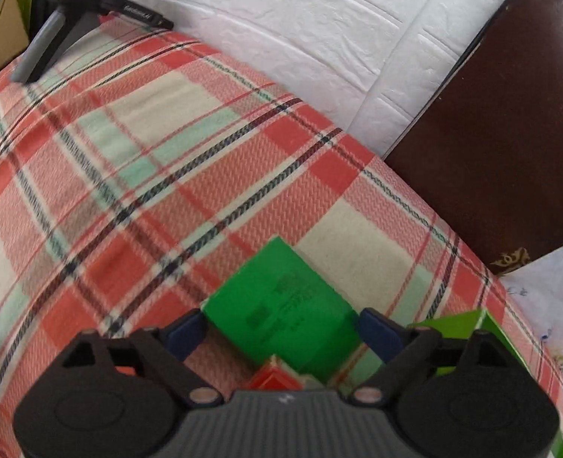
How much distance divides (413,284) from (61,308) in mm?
208

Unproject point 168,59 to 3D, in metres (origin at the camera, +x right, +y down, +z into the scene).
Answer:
(-0.096, -0.147, 0.193)

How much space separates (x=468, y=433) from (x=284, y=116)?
0.673 feet

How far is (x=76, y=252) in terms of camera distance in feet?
0.40

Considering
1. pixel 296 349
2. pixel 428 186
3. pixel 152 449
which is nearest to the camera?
pixel 152 449

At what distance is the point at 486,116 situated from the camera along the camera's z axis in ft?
0.50

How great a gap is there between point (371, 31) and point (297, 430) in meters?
0.25

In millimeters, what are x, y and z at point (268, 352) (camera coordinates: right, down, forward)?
(-5, 52, 109)

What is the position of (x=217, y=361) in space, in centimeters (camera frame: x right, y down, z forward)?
(-3.1, 6.2, 11.9)

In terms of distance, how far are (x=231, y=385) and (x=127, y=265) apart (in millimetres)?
79

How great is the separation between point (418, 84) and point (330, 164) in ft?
0.35

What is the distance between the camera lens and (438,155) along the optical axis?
0.20m

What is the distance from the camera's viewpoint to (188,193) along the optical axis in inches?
5.95

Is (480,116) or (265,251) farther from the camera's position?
(480,116)

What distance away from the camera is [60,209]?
0.12 m

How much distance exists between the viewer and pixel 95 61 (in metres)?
0.17

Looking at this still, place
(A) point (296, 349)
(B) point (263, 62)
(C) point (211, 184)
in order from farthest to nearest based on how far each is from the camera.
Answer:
1. (B) point (263, 62)
2. (C) point (211, 184)
3. (A) point (296, 349)

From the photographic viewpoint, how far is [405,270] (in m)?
0.17

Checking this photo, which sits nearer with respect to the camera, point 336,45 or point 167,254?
point 167,254

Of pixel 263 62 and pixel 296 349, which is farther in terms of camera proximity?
pixel 263 62

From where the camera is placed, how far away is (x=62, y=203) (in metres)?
0.13

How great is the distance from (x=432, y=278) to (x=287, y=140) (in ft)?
0.45

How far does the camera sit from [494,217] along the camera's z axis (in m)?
0.19
